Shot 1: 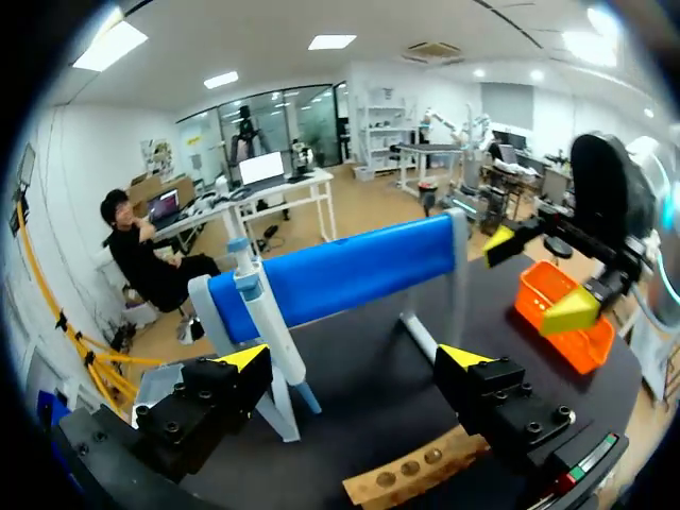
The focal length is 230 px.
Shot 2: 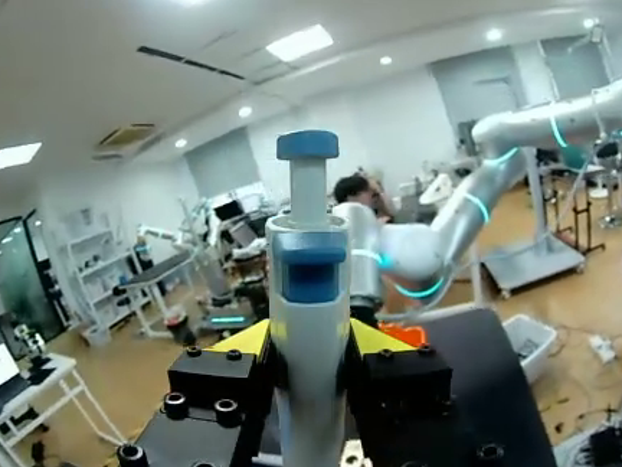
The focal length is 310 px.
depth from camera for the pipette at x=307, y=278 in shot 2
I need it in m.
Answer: 0.08 metres.
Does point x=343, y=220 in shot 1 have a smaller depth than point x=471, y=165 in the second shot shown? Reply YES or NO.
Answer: YES.
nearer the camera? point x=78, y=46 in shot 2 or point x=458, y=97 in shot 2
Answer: Point x=78, y=46 in shot 2.
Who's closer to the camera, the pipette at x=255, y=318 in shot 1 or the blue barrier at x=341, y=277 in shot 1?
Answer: The pipette.
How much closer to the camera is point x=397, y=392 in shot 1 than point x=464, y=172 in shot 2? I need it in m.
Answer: 4.05 metres.
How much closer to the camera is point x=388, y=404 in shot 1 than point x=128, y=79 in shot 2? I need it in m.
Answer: 1.84 metres.
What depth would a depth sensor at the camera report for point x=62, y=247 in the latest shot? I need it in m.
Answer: 3.43 metres.
